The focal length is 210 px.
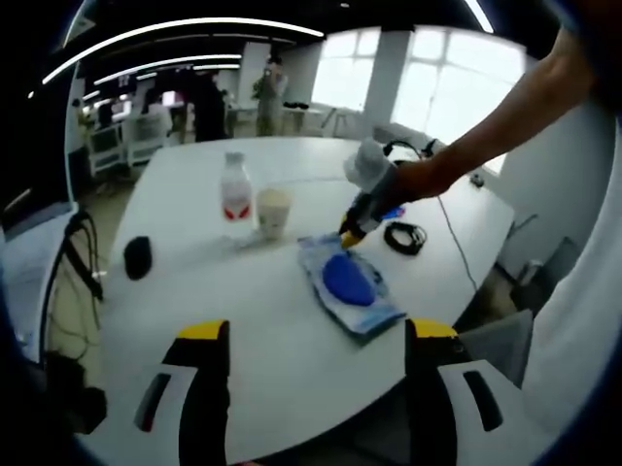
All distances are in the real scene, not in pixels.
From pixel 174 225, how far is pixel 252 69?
231.94 inches

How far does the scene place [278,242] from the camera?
1.310ft

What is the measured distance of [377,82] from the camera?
102.69 inches

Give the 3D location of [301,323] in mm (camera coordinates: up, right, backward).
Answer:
(-129, -23, -272)

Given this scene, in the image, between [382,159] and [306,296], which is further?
[306,296]

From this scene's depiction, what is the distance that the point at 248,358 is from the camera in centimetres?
21.6

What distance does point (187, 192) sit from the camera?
0.482 m

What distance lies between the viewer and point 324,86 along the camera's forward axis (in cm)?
370.1

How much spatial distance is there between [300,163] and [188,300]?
64.5 centimetres

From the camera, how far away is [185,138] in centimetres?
263.7

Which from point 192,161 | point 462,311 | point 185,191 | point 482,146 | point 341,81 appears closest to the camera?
point 482,146

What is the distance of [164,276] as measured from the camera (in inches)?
10.83

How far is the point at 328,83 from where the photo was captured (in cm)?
354.8

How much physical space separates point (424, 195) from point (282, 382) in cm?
33.9

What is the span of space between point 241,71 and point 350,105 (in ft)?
10.859

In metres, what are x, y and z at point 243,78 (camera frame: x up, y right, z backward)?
(4.126, -1.990, -4.113)

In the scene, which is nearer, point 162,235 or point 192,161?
point 162,235

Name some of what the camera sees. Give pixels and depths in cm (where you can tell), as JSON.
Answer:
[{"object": "red label", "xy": [233, 189], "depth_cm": 29.7}, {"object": "coiled black cable", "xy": [402, 237]}, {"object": "paper cup", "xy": [272, 212], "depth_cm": 35.7}, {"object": "white round table", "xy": [243, 320], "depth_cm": 25.7}]
